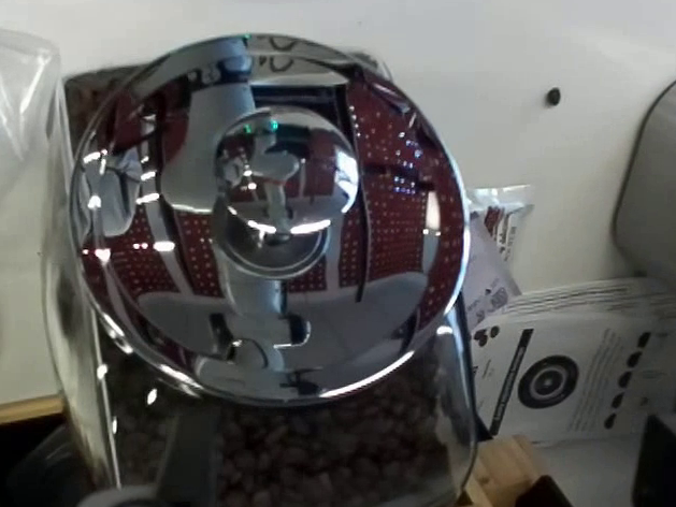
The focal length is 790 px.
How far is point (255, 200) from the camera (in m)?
0.231
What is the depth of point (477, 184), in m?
0.439
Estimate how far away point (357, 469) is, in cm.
29.3
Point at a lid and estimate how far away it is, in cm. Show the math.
Pixel: (271, 233)
Edges: (76, 232), (463, 206)
Apparent size = sqrt((463 - 76)^2 + (232 - 206)^2) = 388 px
Real size: about 12.2 cm
Depth = focal length * real size / apparent size = 790 * 12.2 / 388 = 24.8 cm
